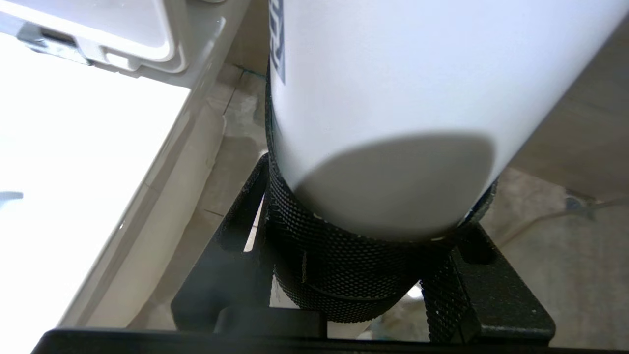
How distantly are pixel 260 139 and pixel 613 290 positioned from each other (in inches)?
37.43

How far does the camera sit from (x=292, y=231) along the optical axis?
0.252 ft

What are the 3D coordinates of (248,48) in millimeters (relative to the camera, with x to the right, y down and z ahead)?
(-161, -302, 750)

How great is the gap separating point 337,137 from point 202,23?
32.4 centimetres

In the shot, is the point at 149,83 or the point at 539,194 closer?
the point at 149,83

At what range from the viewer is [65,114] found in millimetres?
265

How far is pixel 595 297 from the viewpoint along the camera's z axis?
0.75m

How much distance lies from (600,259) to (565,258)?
0.10 metres

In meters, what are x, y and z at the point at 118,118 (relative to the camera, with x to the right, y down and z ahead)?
(-0.173, -0.049, 0.273)

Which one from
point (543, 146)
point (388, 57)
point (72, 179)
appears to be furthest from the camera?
point (543, 146)

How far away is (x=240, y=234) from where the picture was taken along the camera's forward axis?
8.4 cm

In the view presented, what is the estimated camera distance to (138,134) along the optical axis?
0.27 metres

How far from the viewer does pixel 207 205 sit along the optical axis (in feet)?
2.29

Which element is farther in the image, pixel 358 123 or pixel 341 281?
pixel 341 281

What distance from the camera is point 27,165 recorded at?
0.818ft

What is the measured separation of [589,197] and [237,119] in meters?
0.98

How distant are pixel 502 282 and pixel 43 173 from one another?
0.32 m

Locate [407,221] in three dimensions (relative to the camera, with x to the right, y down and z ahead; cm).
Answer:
(1.9, 0.9, 6.4)

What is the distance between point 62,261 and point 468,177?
0.29 m

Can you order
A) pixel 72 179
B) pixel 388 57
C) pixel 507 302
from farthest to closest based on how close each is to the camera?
1. pixel 72 179
2. pixel 507 302
3. pixel 388 57

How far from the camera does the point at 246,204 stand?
0.09 meters

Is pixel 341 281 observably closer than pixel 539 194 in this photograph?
Yes

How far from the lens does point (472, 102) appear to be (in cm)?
4.5
